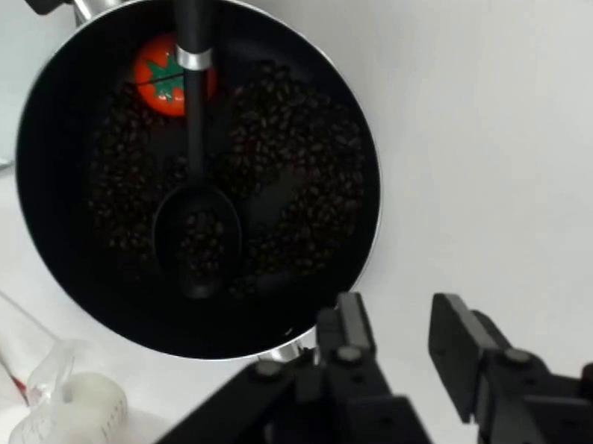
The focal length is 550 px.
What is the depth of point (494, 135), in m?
0.440
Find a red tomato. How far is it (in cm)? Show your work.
Pixel: (166, 74)
Endpoints: (156, 37), (161, 112)
Size in the image = √((161 - 156)² + (112 - 37)²) = 75 px
Real size ≈ 5.1 cm
Depth = focal length × real size / size in the image = 550 × 5.1 / 75 = 37.4 cm
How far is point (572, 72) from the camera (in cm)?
41.9
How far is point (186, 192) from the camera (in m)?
0.422
